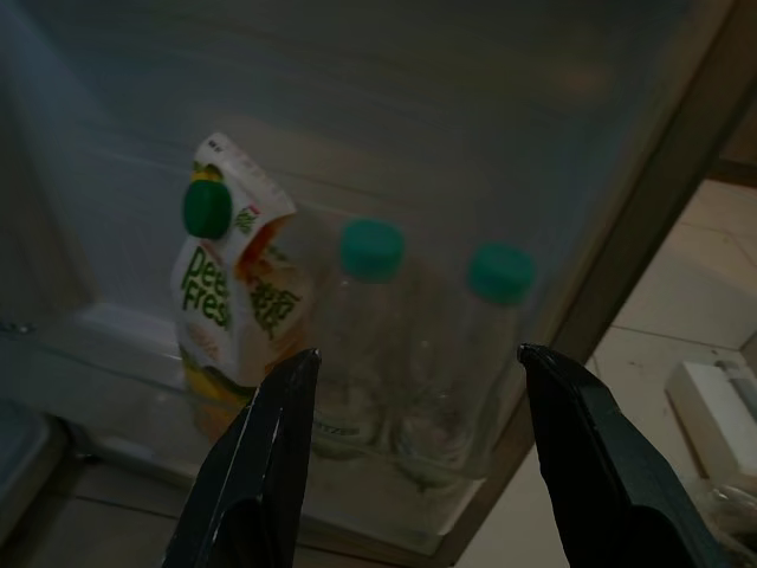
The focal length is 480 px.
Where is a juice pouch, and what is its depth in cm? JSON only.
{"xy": [240, 296], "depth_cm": 22.1}
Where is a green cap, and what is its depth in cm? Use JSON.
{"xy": [371, 251], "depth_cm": 20.0}
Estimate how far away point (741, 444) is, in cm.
67.9
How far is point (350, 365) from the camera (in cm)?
23.2
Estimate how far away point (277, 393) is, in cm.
8.7
